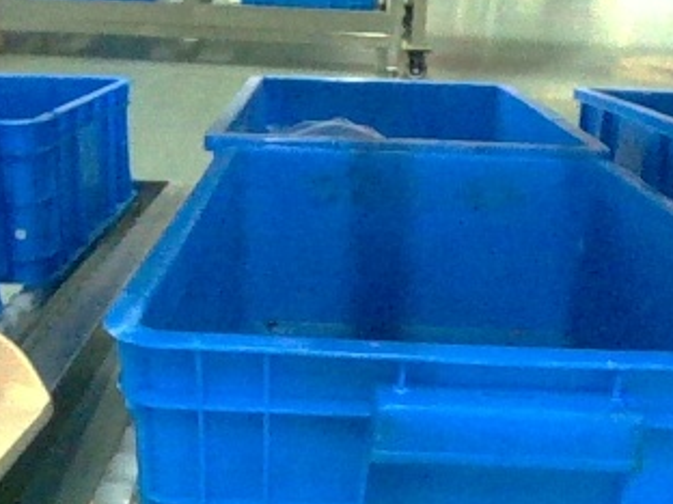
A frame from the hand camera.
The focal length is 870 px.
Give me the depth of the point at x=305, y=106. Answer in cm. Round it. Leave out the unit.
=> 113
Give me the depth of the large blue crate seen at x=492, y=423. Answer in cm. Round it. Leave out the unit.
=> 32
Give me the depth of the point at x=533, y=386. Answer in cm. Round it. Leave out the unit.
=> 33
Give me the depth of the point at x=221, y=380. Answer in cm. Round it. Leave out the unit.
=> 33
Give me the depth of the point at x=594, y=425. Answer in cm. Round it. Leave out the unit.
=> 32
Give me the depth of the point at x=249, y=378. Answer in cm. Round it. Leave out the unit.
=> 33
